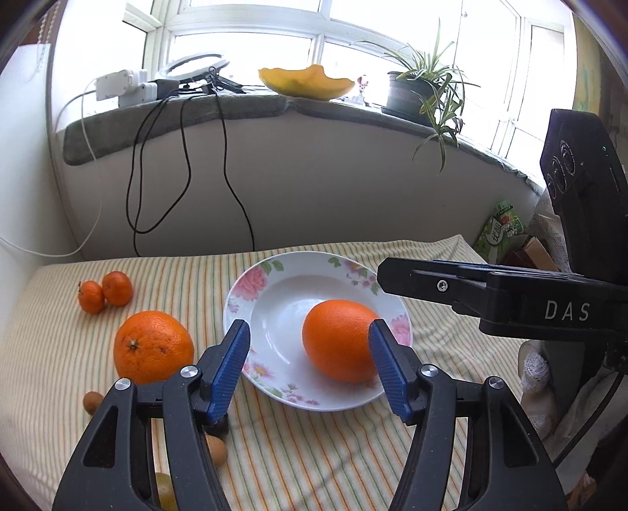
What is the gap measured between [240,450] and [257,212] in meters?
0.389

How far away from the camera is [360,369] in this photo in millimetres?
166

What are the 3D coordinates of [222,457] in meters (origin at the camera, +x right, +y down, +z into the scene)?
(-0.060, 0.136, 0.118)

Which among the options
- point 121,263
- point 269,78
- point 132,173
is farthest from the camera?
point 269,78

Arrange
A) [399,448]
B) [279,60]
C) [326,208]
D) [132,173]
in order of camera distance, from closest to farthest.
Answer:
[399,448] < [132,173] < [326,208] < [279,60]

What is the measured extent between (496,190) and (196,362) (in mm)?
866

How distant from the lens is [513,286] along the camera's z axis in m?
0.055

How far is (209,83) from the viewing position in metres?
0.301

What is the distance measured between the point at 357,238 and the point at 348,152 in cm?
21.3

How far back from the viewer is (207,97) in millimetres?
285

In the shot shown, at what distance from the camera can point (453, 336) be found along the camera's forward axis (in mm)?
247

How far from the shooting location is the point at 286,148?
37.5 centimetres

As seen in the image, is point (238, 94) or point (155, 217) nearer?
point (238, 94)

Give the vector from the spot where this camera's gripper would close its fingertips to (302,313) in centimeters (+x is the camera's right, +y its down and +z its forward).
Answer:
(-0.7, 1.9, 11.6)

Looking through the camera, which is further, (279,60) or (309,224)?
(279,60)

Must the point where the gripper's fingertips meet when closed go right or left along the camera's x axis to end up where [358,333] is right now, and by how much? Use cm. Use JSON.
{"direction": "right", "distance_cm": 3.6}

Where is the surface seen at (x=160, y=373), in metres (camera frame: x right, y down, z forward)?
(-0.106, 0.079, 0.134)

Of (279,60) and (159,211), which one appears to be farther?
(279,60)

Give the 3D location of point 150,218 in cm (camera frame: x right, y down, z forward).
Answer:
(-29.3, -7.9, 36.9)

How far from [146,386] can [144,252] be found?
448mm

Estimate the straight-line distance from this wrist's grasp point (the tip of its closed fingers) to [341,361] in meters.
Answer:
0.060

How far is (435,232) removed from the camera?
0.626 metres

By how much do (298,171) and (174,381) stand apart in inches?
15.71

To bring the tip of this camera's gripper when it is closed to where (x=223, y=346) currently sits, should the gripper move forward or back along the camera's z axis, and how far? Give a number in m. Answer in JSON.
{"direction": "back", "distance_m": 0.038}

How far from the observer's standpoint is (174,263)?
27.5 centimetres

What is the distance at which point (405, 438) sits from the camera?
15.4cm

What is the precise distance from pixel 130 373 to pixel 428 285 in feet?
0.651
